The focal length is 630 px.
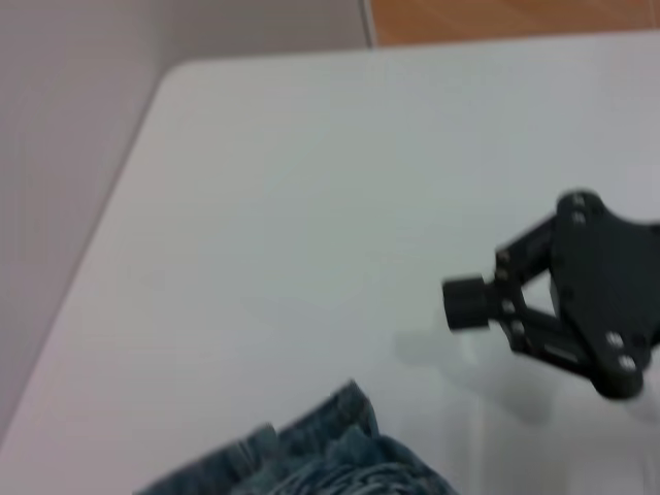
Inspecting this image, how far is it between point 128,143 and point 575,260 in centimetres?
39.8

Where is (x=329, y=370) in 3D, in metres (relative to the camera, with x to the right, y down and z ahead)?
(0.004, 0.072, 0.377)

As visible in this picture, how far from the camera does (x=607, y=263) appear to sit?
21.6 cm

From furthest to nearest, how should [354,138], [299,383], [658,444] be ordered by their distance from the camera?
[354,138] → [299,383] → [658,444]

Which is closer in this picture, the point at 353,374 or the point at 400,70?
the point at 353,374

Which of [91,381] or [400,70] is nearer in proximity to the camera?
[91,381]

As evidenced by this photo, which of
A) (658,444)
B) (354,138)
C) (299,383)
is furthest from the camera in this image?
(354,138)

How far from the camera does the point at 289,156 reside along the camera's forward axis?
19.28 inches

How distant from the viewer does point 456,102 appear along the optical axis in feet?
1.562

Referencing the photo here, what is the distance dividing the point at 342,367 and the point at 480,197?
148 mm

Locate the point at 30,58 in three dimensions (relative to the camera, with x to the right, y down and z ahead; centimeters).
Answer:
(-19.0, -12.5, 41.1)

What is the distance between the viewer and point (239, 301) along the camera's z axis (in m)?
0.423

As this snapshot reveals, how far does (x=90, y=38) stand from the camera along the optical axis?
1.534ft

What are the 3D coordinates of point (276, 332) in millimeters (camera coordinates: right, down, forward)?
(-30, 53, 402)

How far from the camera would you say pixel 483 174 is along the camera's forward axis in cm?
43.1

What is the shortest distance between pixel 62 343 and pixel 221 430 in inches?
5.68

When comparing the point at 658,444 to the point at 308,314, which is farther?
the point at 308,314

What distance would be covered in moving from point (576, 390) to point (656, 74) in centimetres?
24.3

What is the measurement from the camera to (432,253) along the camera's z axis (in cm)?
40.5

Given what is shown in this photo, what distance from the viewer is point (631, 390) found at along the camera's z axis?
0.639 feet

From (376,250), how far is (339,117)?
0.136 m

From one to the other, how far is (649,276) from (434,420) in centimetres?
16.5

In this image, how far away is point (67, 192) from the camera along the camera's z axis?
1.474 feet
